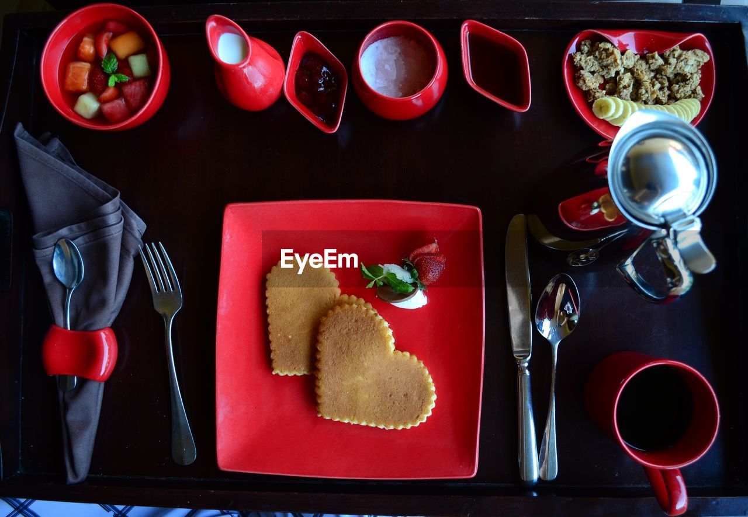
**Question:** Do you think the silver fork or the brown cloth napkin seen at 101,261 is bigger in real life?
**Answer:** the brown cloth napkin

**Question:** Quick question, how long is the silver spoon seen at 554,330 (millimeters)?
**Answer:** 175 mm

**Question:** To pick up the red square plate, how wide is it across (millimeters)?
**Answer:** 243 mm

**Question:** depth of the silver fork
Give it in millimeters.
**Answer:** 578 mm

